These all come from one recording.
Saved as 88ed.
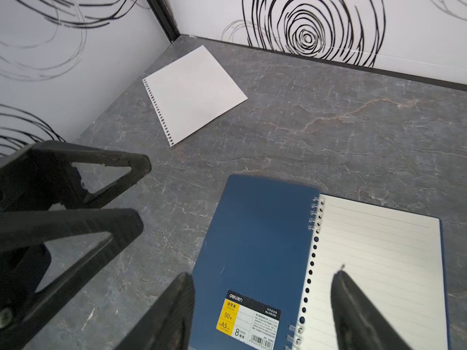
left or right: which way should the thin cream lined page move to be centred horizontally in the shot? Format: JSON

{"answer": "left"}

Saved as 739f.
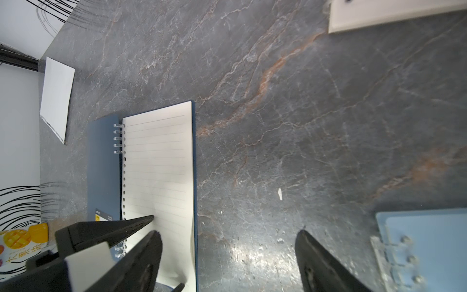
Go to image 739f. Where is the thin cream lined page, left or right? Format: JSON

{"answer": "left"}

